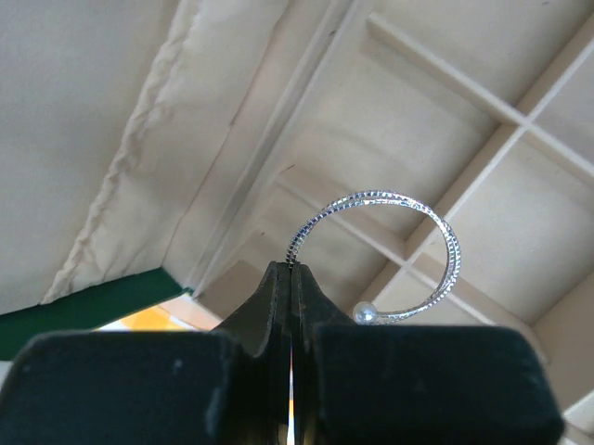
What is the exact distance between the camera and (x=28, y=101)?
8.9cm

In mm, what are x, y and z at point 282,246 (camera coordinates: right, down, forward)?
(-9, 14, 228)

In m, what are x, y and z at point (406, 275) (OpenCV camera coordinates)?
(0.063, 0.030, 0.211)

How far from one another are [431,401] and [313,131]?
18.2 centimetres

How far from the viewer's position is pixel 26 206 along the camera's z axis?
106 mm

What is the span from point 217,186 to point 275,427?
116 millimetres

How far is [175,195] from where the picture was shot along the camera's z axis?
15.4 centimetres

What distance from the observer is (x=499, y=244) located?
0.192m

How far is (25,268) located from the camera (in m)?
0.120

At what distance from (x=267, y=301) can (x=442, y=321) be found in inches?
6.04

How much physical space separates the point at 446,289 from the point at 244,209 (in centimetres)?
10.0

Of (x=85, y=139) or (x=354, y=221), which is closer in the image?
(x=85, y=139)

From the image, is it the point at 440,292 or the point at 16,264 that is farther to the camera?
the point at 440,292

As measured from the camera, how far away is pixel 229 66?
12.1cm

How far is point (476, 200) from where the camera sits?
0.620ft

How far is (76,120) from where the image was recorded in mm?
101

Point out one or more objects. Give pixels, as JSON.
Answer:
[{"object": "thin silver bangle", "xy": [376, 194]}]

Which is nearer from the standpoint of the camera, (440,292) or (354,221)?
(440,292)
